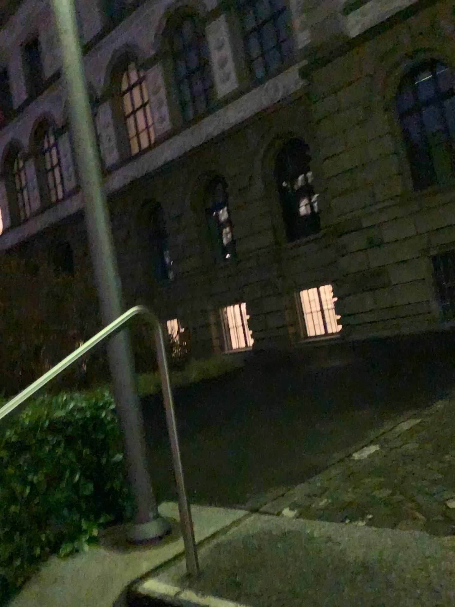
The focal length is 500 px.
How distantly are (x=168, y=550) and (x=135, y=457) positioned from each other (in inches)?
17.0

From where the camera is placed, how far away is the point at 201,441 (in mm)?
4320

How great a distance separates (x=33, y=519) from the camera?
2.25 m

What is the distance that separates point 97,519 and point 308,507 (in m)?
1.03

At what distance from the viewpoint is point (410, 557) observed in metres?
1.67

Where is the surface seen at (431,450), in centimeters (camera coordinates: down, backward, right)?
(82, -271, 110)

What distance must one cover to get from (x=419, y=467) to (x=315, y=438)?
44.4 inches

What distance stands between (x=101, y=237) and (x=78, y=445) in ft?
3.42

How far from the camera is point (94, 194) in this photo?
2318 millimetres

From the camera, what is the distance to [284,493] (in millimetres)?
2533

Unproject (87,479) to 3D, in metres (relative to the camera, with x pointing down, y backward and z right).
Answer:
(0.89, -2.48, -0.68)

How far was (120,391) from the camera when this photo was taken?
2.30 meters

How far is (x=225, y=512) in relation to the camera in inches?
95.0

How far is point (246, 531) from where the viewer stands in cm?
214

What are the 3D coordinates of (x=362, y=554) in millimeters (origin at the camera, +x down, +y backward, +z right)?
(895, -1752, 473)

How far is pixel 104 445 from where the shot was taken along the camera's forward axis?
258 cm
